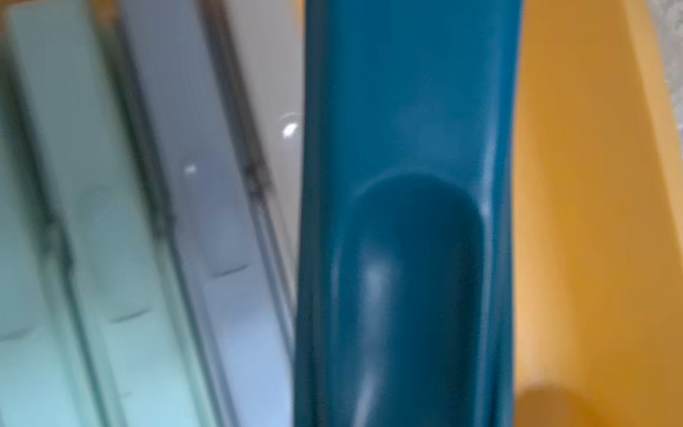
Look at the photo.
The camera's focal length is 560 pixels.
How far is the spot at pixel (96, 269) to the spot at pixel (596, 338)? Use centimeters. Write numbers in words.
Seventeen centimetres.
Compute the depth of the spot at pixel (596, 338) in camera coordinates. Use centimeters. Write numbers in words.
Twenty centimetres.
If I'm looking through this camera, how far away is the spot at pixel (40, 71)? Use centimeters. Write numbers in words.
Fifteen centimetres.
Quick one: depth of the spot at pixel (231, 221)? Use centimeters. Write numbers in words.
Sixteen centimetres.
